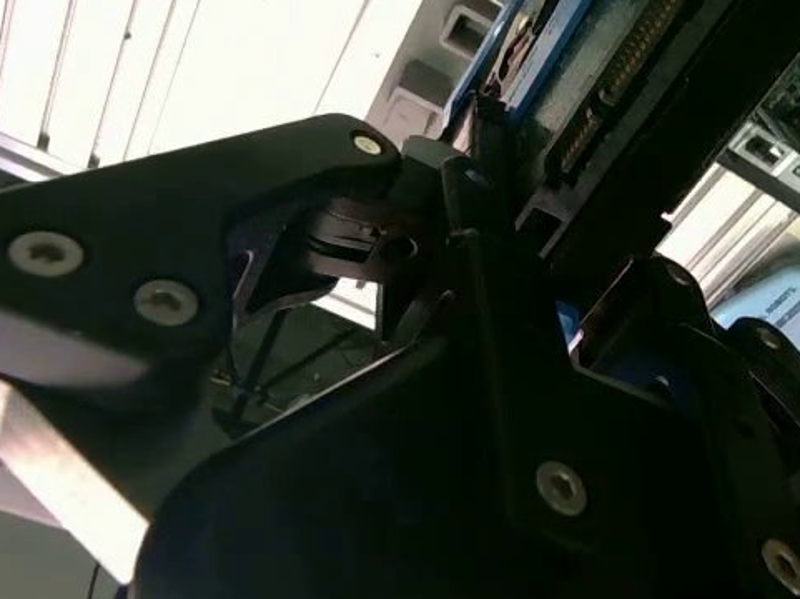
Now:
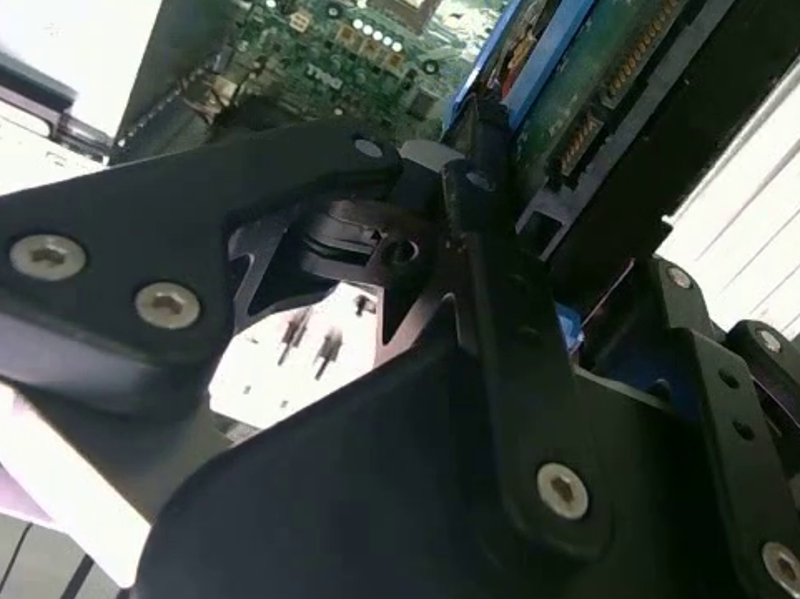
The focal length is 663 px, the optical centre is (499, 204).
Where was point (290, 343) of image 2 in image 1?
hidden
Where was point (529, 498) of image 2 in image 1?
on the gripper
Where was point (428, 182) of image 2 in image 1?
moved
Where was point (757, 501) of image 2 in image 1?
on the gripper
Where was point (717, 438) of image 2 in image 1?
on the gripper
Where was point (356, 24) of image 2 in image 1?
out of view
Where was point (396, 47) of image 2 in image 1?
out of view
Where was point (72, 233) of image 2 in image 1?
on the gripper
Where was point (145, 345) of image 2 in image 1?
on the gripper
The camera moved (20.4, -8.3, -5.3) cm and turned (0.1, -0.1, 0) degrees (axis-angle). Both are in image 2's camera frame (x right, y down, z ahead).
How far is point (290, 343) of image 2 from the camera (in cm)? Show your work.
Same point in image 1: hidden, so can't triangulate
Depth ≈ 60.4 cm
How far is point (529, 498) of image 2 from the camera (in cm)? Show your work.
Same point in image 1: it moves with the camera, so can't triangulate
Depth ≈ 6.1 cm
